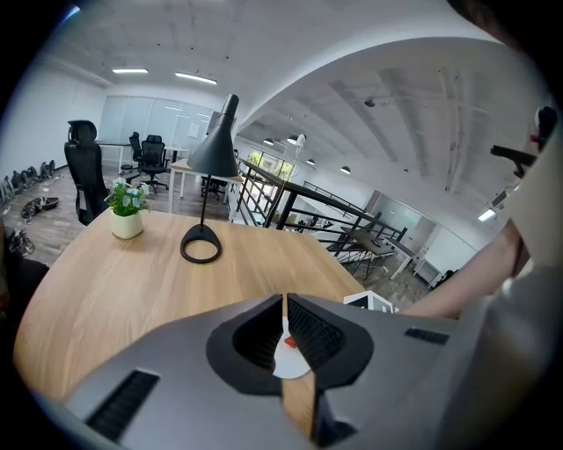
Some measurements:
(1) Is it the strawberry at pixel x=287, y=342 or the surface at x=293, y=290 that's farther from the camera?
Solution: I'd go with the surface at x=293, y=290.
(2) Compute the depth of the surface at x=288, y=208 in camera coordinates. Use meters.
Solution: 1.303 m.
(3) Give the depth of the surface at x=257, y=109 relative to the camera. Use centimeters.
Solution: I'd say 228.4 cm.
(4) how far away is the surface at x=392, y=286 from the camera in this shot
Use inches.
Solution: Looks like 91.6 in.
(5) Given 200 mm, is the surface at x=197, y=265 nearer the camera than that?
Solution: no
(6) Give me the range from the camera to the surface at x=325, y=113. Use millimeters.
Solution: The depth is 3062 mm.
